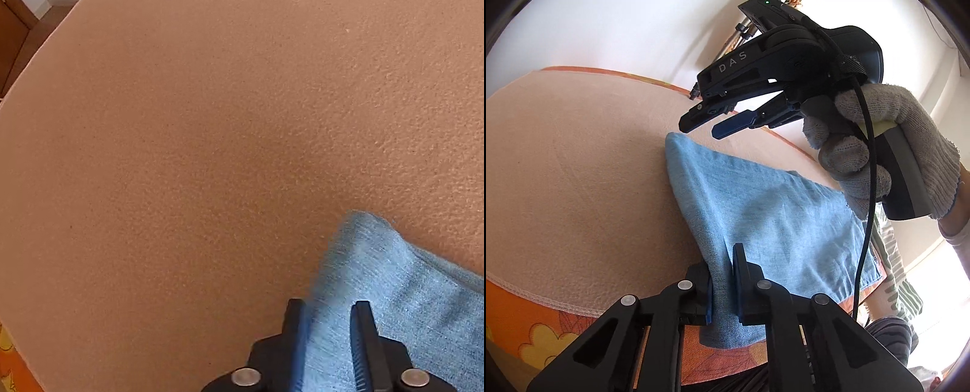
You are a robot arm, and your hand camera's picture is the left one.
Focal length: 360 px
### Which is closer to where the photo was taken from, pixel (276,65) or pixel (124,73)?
Pixel (276,65).

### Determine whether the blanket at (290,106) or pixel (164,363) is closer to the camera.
Pixel (164,363).

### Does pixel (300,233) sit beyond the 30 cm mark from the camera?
No.

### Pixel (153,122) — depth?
Around 27.0 cm.

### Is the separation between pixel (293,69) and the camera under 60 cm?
Yes.

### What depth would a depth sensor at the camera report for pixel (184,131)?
Around 25.5 cm.

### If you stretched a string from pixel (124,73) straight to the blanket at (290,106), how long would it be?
Around 17.3 cm.

